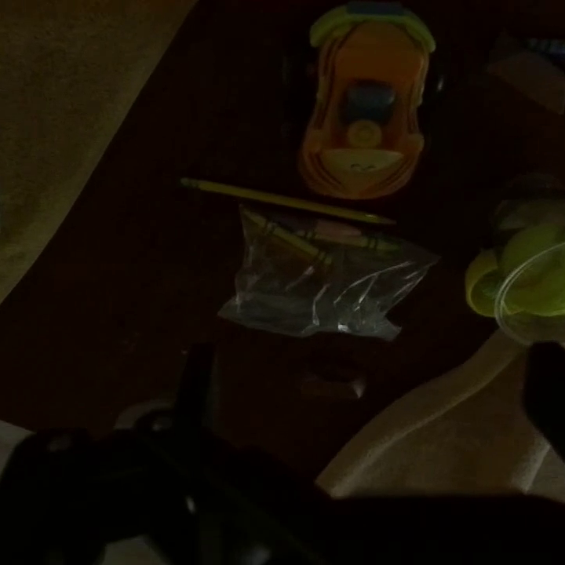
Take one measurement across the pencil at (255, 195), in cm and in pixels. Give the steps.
Real size ≈ 16.9 cm
Endpoints: (180, 180), (395, 224)
Size in pixels = √((395 − 180)² + (224 − 180)²) = 219 px
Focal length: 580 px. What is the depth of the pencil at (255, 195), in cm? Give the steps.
Depth = focal length × real size ÷ size in pixels = 580 × 16.9 ÷ 219 = 44.8 cm
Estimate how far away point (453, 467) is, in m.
0.64
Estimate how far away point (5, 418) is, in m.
0.66
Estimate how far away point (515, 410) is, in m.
0.57
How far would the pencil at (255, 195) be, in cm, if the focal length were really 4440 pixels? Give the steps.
Depth = focal length × real size ÷ size in pixels = 4440 × 16.9 ÷ 219 = 342.6 cm
